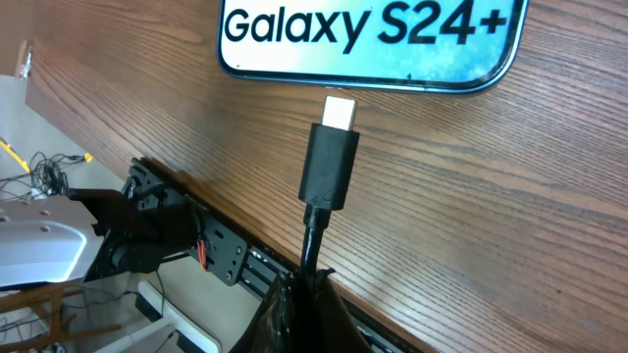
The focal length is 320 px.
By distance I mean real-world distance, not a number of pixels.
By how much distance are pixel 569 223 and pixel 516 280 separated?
6.5 centimetres

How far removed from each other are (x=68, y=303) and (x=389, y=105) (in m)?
2.611

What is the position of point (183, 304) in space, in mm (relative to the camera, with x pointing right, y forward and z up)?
(-709, 1752, -718)

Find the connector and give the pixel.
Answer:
(330, 161)

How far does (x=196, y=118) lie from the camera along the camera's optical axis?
44.4 cm

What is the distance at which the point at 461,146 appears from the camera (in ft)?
0.958

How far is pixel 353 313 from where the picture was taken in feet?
1.121

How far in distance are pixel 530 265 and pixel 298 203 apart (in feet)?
0.767

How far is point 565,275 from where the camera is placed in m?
0.262

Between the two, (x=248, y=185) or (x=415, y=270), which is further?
(x=248, y=185)

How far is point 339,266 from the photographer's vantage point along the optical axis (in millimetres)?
359

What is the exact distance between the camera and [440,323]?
12.27 inches

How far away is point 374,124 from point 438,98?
2.55 inches

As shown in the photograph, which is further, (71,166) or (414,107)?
(71,166)

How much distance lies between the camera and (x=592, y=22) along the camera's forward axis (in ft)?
0.799

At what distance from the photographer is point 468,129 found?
28.8 centimetres

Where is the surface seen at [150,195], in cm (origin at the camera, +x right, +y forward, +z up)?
(-22.9, 45.2, -2.9)

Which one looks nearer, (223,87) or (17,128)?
(223,87)
